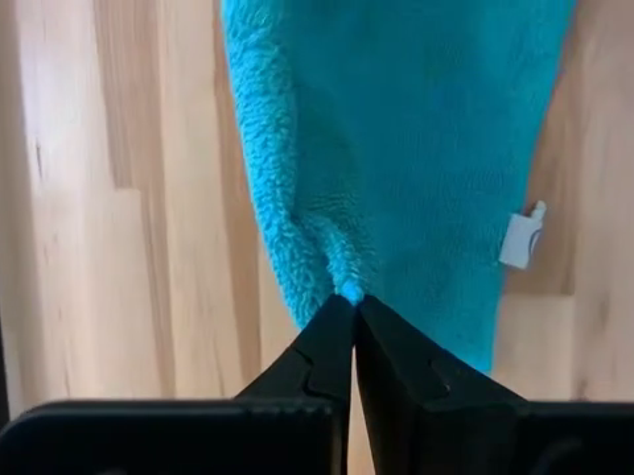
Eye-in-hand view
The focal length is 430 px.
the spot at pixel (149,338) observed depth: 8.2 inches
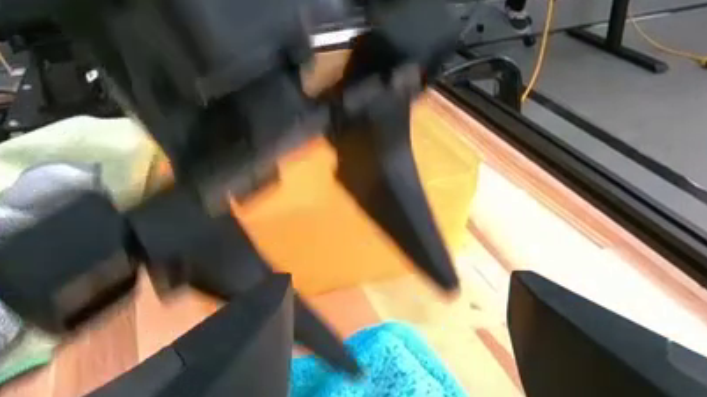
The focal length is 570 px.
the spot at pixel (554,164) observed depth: 17.6 inches
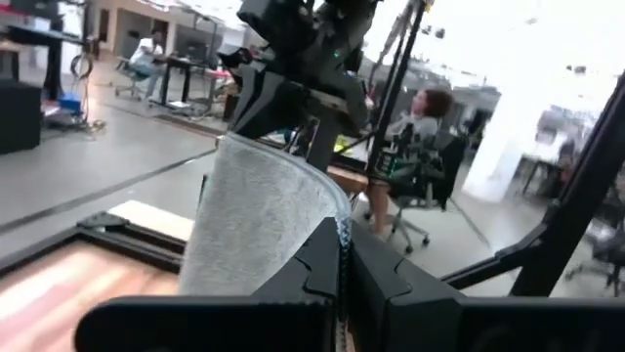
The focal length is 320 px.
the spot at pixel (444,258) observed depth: 110.5 inches
